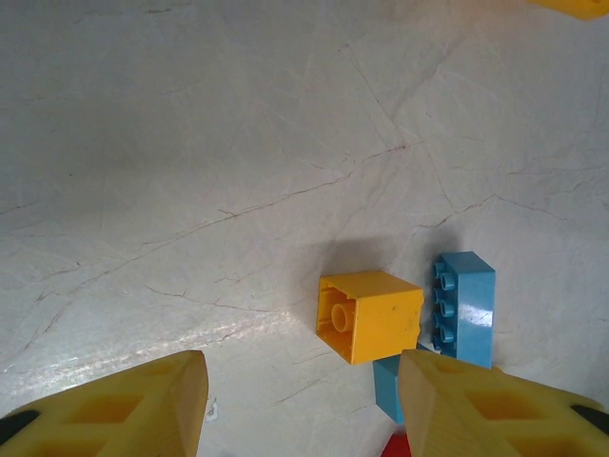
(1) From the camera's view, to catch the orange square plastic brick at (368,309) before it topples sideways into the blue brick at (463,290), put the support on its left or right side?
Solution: Right
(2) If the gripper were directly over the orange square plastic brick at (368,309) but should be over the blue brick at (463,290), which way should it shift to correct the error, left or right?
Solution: Right
